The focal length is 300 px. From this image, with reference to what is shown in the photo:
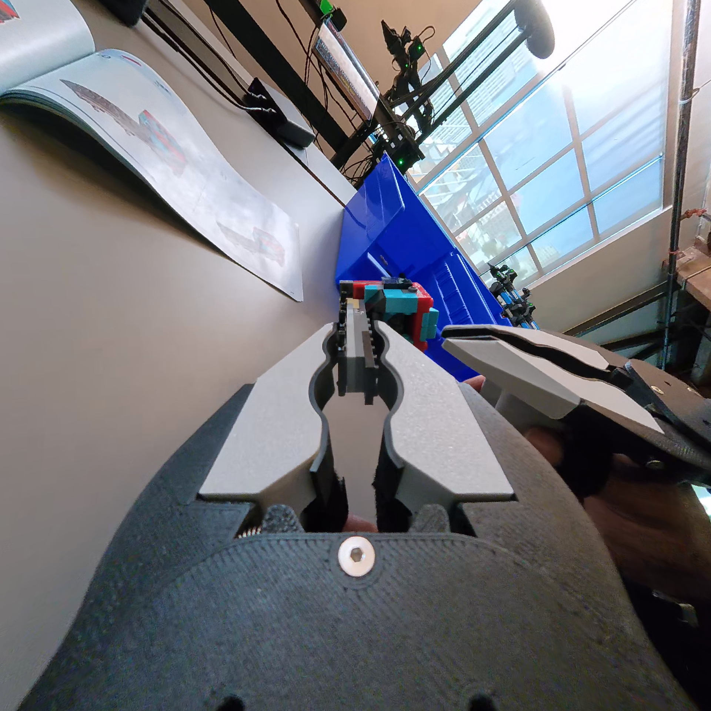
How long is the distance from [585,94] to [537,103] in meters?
0.40

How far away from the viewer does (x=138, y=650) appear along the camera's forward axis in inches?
1.61

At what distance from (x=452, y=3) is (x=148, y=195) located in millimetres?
2802

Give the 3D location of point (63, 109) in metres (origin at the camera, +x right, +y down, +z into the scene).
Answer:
(-0.142, -0.119, 0.145)

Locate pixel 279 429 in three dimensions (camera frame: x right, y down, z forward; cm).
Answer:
(-2.0, 2.0, 7.9)

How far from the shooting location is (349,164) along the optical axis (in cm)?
240.7

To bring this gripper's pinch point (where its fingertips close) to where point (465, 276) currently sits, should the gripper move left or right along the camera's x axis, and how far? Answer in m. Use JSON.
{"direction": "right", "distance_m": 0.182}

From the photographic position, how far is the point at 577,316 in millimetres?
4917

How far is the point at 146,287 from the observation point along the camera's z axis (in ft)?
0.51

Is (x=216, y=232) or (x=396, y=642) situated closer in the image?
(x=396, y=642)

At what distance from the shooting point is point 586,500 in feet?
0.56

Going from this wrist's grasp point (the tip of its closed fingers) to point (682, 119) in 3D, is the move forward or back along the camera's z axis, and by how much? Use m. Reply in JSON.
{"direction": "forward", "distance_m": 2.318}

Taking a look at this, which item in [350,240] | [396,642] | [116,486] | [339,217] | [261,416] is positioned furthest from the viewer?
[339,217]

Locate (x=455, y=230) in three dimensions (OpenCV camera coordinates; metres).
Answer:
(1.128, -1.408, 3.370)

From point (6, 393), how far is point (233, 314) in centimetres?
10.9

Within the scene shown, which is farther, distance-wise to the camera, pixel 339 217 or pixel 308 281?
pixel 339 217

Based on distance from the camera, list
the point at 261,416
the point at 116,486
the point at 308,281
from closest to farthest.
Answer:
the point at 261,416
the point at 116,486
the point at 308,281

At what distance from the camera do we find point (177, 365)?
0.479ft

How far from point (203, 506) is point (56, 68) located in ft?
0.91

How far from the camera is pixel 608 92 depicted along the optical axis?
249.1 centimetres

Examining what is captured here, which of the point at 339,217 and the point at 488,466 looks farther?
the point at 339,217

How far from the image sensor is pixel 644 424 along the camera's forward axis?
0.437 feet

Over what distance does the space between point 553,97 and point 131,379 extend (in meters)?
3.63

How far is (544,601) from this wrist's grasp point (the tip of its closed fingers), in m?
0.12

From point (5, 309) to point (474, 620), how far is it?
6.57 inches

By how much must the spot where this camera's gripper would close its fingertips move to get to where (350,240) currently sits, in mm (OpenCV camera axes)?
(-6, -124, 211)

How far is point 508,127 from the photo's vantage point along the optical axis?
8.584ft
